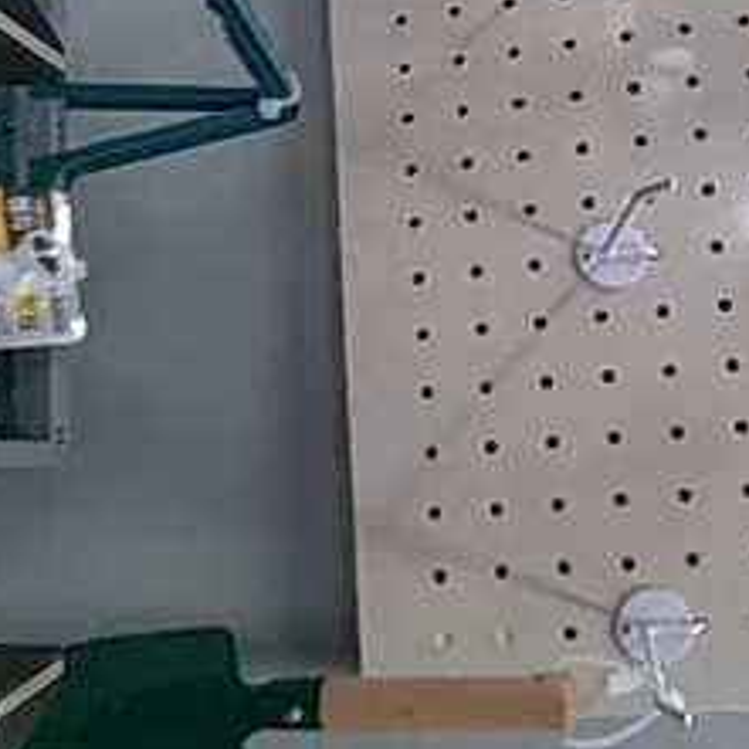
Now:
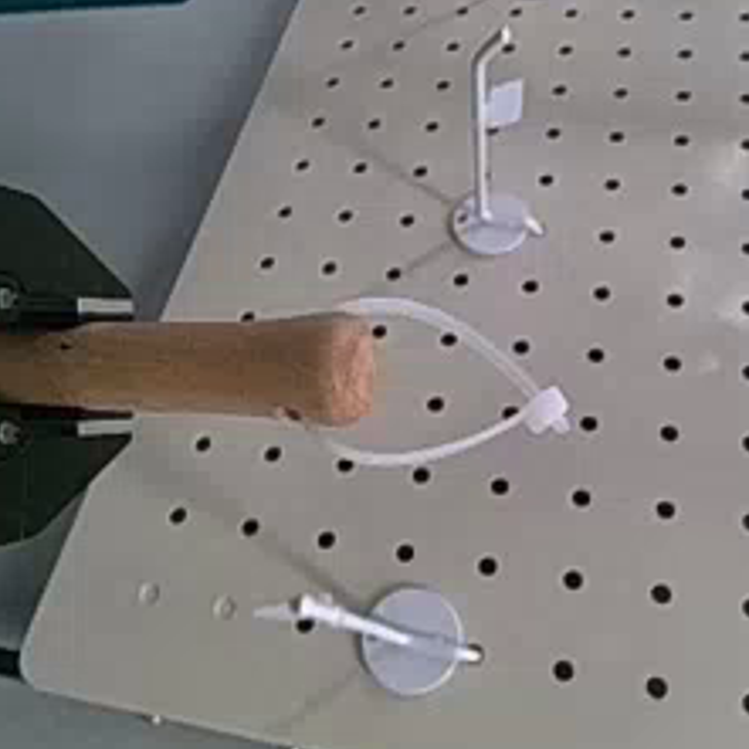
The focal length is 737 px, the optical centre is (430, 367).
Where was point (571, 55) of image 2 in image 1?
[633, 42]
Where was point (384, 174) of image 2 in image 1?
[496, 218]
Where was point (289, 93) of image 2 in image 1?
[370, 139]
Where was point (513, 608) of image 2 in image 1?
[721, 586]
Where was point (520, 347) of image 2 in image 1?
[668, 371]
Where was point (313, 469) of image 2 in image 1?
[534, 515]
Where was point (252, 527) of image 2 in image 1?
[502, 571]
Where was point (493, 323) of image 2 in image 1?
[641, 355]
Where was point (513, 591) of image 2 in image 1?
[717, 574]
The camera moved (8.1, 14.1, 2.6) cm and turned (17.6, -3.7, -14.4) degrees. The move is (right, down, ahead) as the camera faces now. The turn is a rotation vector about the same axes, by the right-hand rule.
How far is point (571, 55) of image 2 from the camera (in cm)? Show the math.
In image 1: (633, 42)
Lens distortion: small
Without the rotation = (633, 42) rotated by (-17.6, 3.7, 14.4) degrees = (713, 342)
Parallax in y = 342 − 55 = 287 px
Pixels from centre = 342 − 367 = -25 px
Depth = (focal length × move down − pixels from centre × move ahead) / parallax = (737 × 14.1 − (-25) × 2.6) / 287 = (10391.7 − (-65)) / 287 = 10456.7 / 287 = 36.4 cm
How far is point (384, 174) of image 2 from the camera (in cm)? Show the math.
In image 1: (496, 218)
Lens distortion: small
Without the rotation = (496, 218) rotated by (-17.6, 3.7, 14.4) degrees = (550, 471)
Parallax in y = 471 − 174 = 297 px
Pixels from centre = 471 − 367 = 104 px
Depth = (focal length × move down − pixels from centre × move ahead) / parallax = (737 × 14.1 − 104 × 2.6) / 297 = (10391.7 − 270.4) / 297 = 10121.3 / 297 = 34.1 cm
